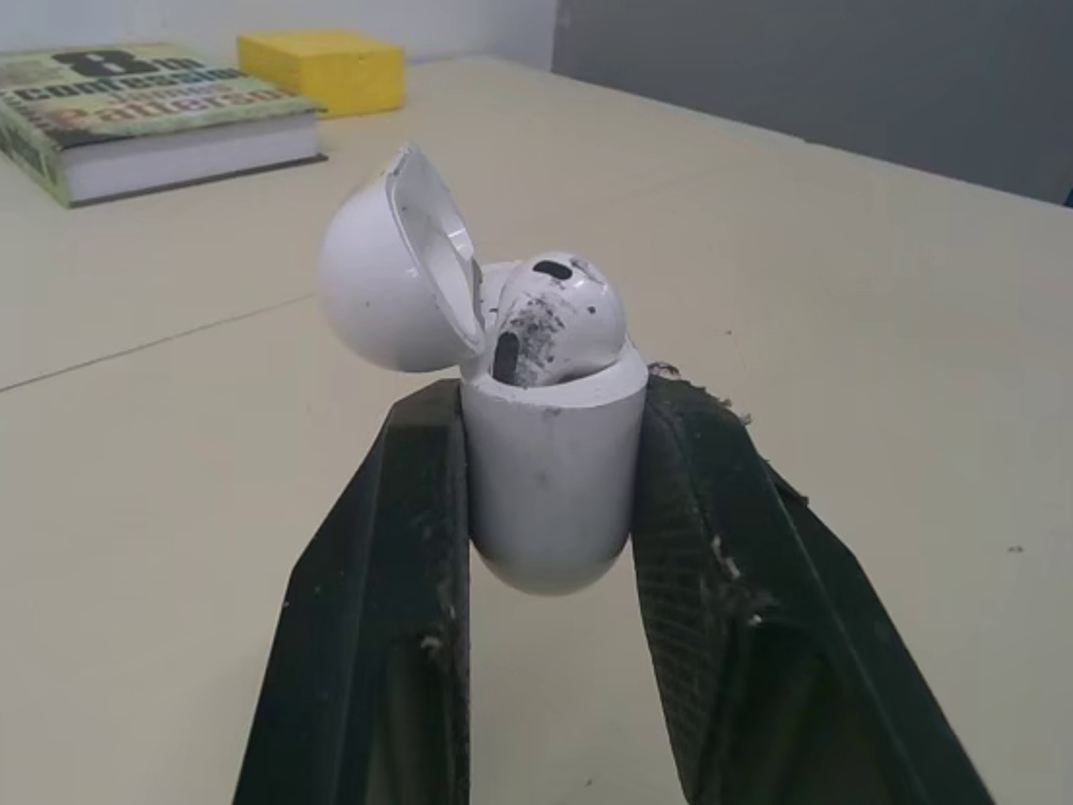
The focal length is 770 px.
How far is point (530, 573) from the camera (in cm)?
8.1
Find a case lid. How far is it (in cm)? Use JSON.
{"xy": [394, 264], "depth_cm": 7.1}
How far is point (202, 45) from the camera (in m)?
0.645
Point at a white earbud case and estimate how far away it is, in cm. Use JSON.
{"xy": [544, 454], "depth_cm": 7.5}
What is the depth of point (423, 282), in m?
0.071
